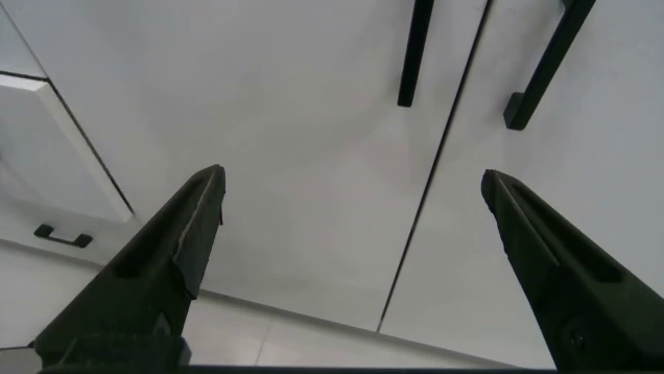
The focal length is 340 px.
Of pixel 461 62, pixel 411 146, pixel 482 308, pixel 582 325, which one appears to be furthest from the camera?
pixel 482 308

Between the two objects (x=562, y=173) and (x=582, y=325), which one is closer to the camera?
(x=582, y=325)

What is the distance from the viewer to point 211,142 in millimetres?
372

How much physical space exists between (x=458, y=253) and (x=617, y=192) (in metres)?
0.16

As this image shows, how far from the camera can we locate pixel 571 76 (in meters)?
0.24

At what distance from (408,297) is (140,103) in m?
0.42

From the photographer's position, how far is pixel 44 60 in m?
0.35

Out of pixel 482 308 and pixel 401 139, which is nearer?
pixel 401 139

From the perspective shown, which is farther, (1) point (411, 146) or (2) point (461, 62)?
(1) point (411, 146)

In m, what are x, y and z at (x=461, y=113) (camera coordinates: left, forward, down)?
(-0.106, 0.279, -0.060)

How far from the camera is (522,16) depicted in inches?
8.79

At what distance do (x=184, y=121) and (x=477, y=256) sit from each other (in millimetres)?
359

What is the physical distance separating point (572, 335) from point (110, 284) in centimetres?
10.6

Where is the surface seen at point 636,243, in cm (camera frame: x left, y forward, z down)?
(-29.5, 32.9, 5.5)

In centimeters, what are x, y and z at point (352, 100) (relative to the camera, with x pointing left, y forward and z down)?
(-1.8, 29.5, -7.4)

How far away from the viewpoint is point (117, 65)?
32.9 centimetres

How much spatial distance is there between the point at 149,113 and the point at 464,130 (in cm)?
31.8

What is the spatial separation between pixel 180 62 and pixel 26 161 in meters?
0.37

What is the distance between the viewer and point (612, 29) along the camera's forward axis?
217mm

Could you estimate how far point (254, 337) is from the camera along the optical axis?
679 mm

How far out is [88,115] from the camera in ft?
1.28

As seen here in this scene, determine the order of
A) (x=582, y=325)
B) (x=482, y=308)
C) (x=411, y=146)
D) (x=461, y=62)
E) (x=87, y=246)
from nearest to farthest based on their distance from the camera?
(x=582, y=325) → (x=461, y=62) → (x=411, y=146) → (x=482, y=308) → (x=87, y=246)

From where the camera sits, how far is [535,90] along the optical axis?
22.6 centimetres
